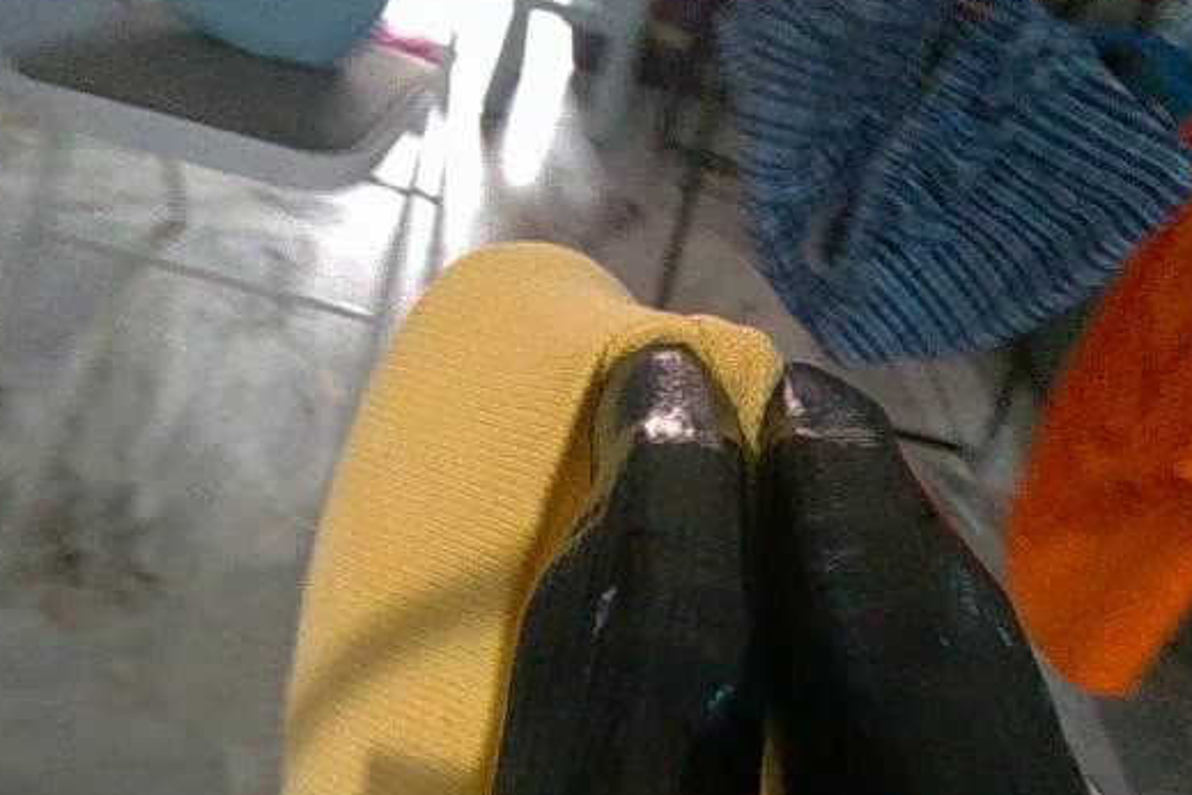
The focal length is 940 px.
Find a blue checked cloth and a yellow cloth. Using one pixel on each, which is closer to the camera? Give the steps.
Blue checked cloth: pixel (935, 207), depth ≈ 79.8 cm
Yellow cloth: pixel (462, 481), depth ≈ 10.2 cm
Compare the depths: 10.2 < 79.8
Closer to the camera: yellow cloth
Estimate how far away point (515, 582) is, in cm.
9.5
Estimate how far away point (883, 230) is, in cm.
82.1
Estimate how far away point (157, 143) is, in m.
0.882
